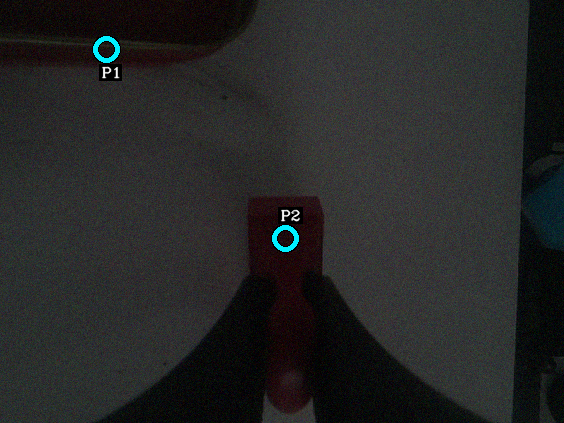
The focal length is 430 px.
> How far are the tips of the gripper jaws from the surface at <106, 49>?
0.079m
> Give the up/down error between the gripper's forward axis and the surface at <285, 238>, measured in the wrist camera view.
0.022m up
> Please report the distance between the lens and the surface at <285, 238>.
0.111m
